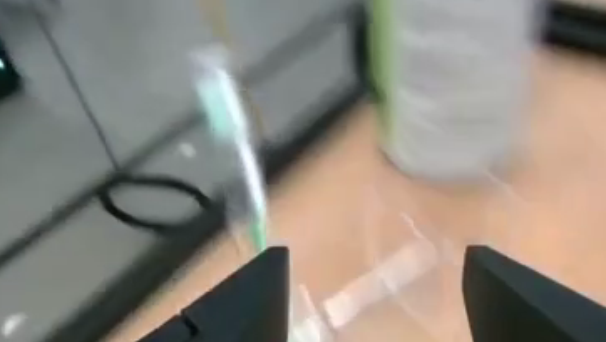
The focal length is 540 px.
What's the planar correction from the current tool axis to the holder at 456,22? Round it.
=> Right 7 cm, up 3 cm.
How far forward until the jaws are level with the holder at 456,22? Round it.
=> Approximately 23 cm.
